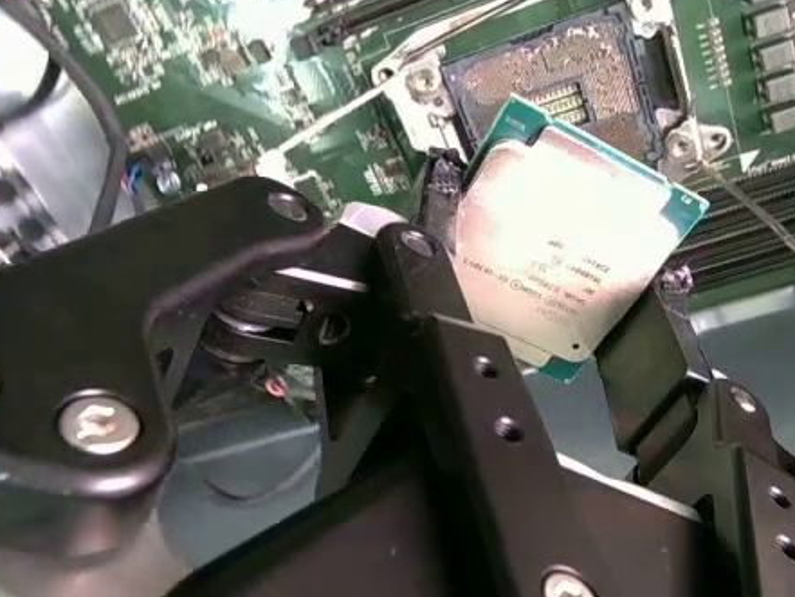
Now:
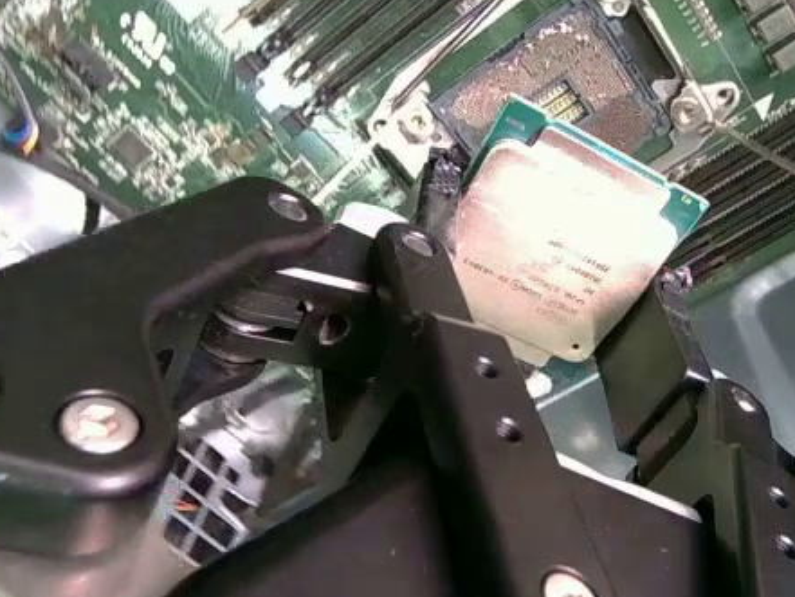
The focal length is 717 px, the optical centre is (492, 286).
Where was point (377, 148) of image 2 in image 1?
[379, 97]
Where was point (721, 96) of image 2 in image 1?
[714, 139]
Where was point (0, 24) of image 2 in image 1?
out of view
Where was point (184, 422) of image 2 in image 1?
hidden
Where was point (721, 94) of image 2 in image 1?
[714, 138]
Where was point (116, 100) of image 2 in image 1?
out of view
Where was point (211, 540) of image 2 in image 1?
hidden
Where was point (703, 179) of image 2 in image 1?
hidden
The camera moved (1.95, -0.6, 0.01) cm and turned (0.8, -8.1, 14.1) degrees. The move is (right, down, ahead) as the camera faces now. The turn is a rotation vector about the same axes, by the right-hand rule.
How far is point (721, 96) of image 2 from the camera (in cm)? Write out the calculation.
Match in image 1: (714, 139)
Lens distortion: small
Without the rotation = (714, 139) rotated by (-0.8, 8.1, -14.1) degrees = (784, 77)
Shift in x = 784 - 721 = 63 px
Pixels from centre = 784 - 492 = 292 px
Depth = (focal length · move right - pixels from centre · move ahead) / shift = (717 · 1.95 - 292 · 0.01) / 63 = (1398.15 - 2.92) / 63 = 1395.23 / 63 = 22.1 cm
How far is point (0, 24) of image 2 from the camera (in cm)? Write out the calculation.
Match in image 1: out of view, so can't triangulate
Depth by eye ≈ 21.9 cm
